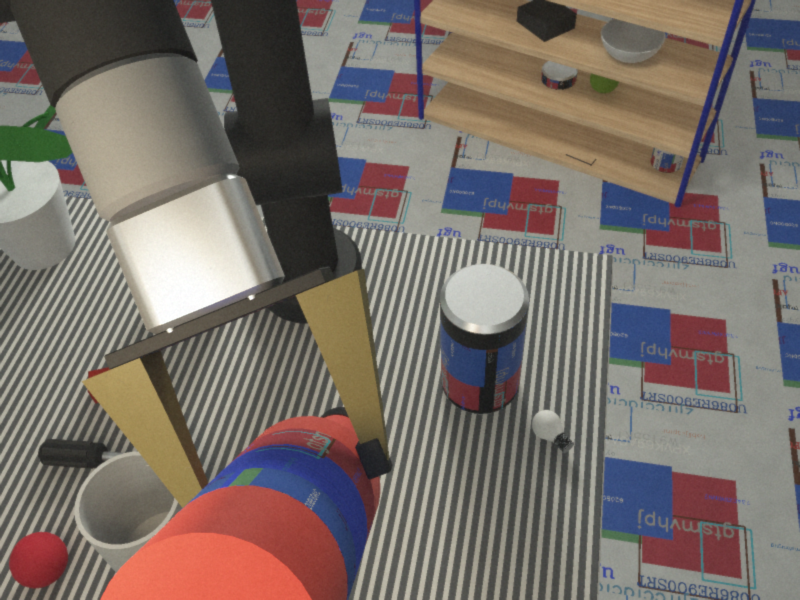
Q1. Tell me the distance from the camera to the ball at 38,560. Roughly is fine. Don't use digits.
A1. fifty-nine centimetres

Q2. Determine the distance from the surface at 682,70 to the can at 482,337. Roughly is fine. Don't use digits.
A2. one hundred forty centimetres

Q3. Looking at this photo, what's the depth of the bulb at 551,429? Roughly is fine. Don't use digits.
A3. sixty-five centimetres

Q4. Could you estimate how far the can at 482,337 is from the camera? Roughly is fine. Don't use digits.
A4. sixty centimetres

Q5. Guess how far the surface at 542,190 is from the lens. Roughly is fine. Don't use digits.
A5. two hundred centimetres

